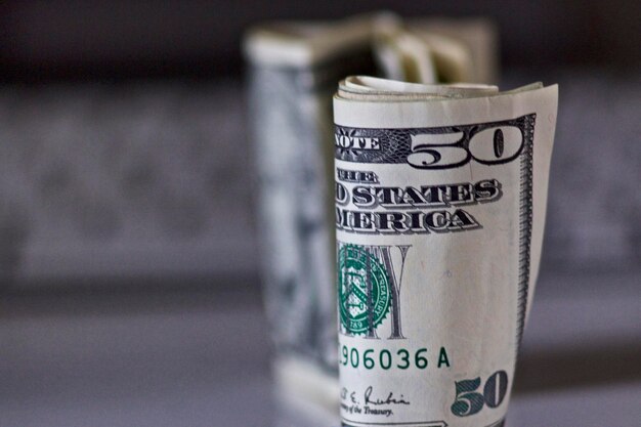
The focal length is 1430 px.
Input: For this image, determine the depth of the printed number 50 near (464, 152).
A. 166 cm
B. 25 cm
C. 46 cm
D. 88 cm
Output: B
Input: how far the printed number 50 near (464, 152) from the green treasury seal near (361, 289)
A. 31 cm
B. 14 cm
C. 3 cm
D. 7 cm
Output: C
Input: Which of these two is further from the camera: the spot at (305, 341), the green treasury seal?
A. the spot at (305, 341)
B. the green treasury seal
Output: A
Input: Distance from camera: which is greater, the spot at (415, 211) or the spot at (301, 285)?
A. the spot at (301, 285)
B. the spot at (415, 211)
Output: A
Input: What's the distance to the spot at (344, 160) from the camera position?
A. 25 cm
B. 13 cm
Output: A
